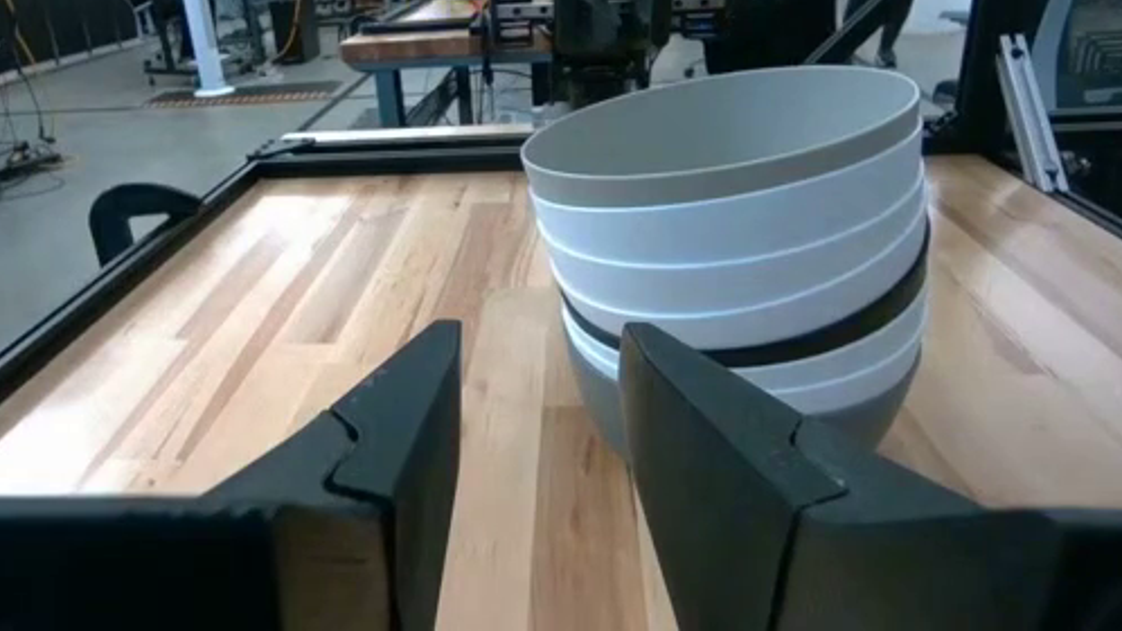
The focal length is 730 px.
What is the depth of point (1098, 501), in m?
0.301
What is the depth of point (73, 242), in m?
2.996
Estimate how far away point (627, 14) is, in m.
0.555
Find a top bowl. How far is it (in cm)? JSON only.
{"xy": [719, 136], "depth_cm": 36.4}
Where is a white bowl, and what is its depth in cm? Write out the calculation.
Location: (755, 224)
Edge pixels: (551, 242), (919, 176)
Apparent span = sqrt((919 - 551)^2 + (242 - 176)^2) = 374 px
Actual span ≈ 12.9 cm
Depth = focal length * actual span / apparent span = 730 * 12.9 / 374 = 25.2 cm
